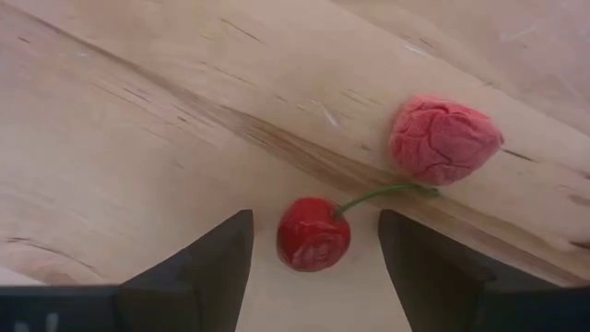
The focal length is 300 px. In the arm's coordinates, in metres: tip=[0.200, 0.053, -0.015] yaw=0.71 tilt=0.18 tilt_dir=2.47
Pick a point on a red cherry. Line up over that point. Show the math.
Red cherry: pixel (314, 234)
Spot straight below the gripper: (321, 218)
Error right in the picture ≈ -0.003 m
Error up in the picture ≈ -0.002 m
Picture right, in the arm's axes = (cos(yaw), sin(yaw)) = (cos(0.71), sin(0.71)) = (0.758, 0.652)
Picture up, in the arm's axes = (-sin(yaw), cos(yaw)) = (-0.652, 0.758)
Move = error right × picture right + error up × picture up = -0.003 × (0.758, 0.652) + (-0.002) × (-0.652, 0.758) = (-0.001, -0.003) m
Target = tip + move = (0.200, 0.053) + (-0.001, -0.003) = (0.199, 0.050) m
Length of the move = √((-0.001)² + (-0.003)²) = 0.003 m
Lined up before moving (within 0.02 m)? 0.003 < 0.02, so yes
